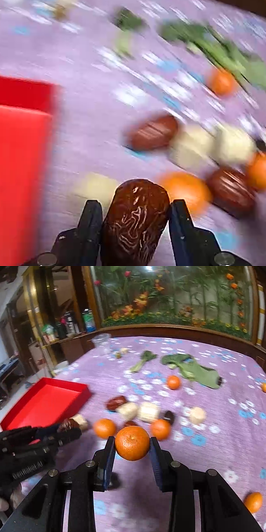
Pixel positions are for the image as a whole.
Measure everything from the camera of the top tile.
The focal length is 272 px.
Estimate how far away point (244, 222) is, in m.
0.200
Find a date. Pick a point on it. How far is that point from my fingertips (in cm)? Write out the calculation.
Where the fingertips would meet: pixel (135, 208), depth ≈ 13.1 cm
Date: pixel (133, 228), depth ≈ 10.8 cm
Forward = object depth − fingertip depth = 10.8 − 13.1 = -2.3 cm
Right of the fingertips ≈ -0.1 cm
Down from the fingertips ≈ 0.3 cm
Straight-line distance = √(forward² + right² + down²) = √((-2.3)² + (-0.1)² + 0.3²) = 2.3 cm
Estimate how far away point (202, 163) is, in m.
0.220
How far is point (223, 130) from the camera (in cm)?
22.9
